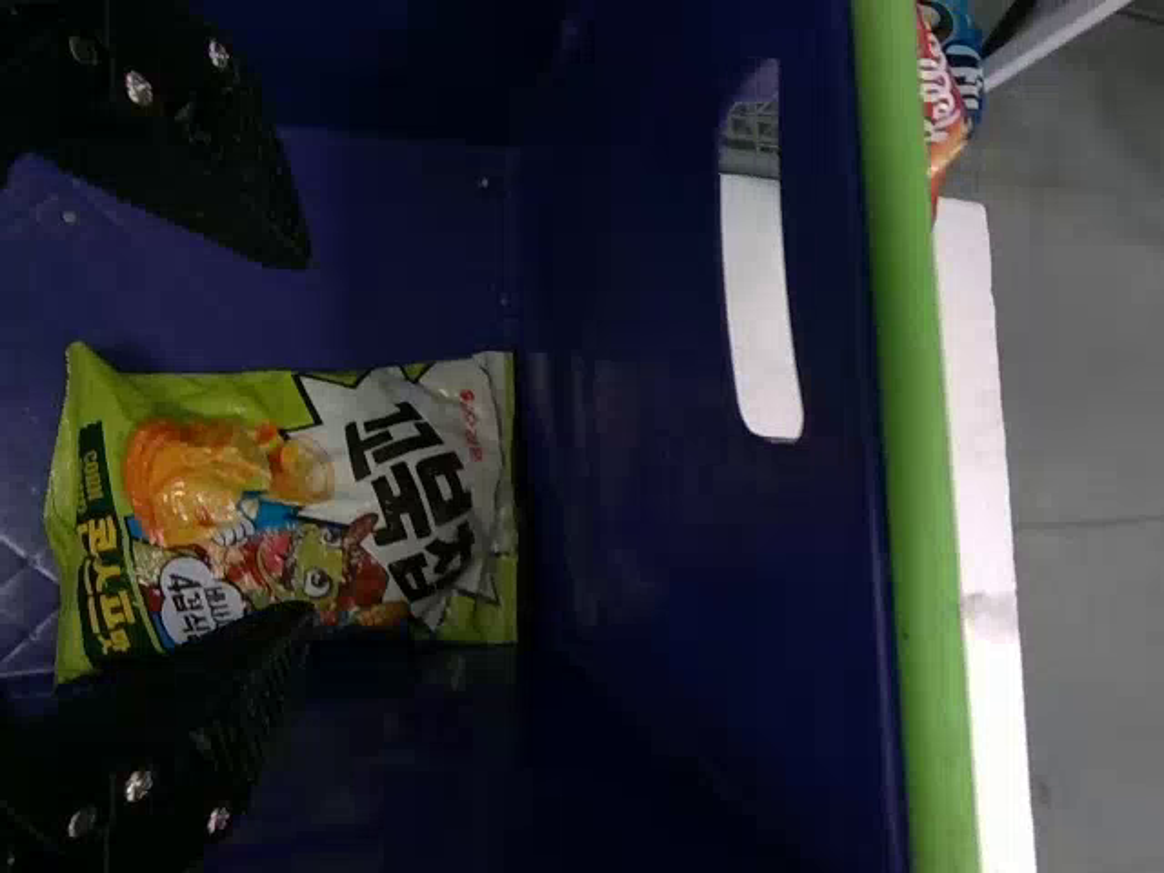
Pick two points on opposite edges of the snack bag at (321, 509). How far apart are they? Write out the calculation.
True span ≈ 23.3 cm
Edges: (46, 513), (511, 507)
Span in the image = √((511 - 46)² + (513 - 507)²) = 465 px
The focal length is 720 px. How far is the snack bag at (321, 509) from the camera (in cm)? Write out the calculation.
Depth = focal length · true span / span in the image = 720 · 23.3 / 465 = 36.1 cm
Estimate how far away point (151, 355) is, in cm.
39.1
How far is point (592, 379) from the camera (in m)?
0.34
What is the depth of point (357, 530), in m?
0.37
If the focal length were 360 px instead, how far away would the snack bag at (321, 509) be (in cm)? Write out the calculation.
Depth = focal length · true span / span in the image = 360 · 23.3 / 465 = 18.0 cm
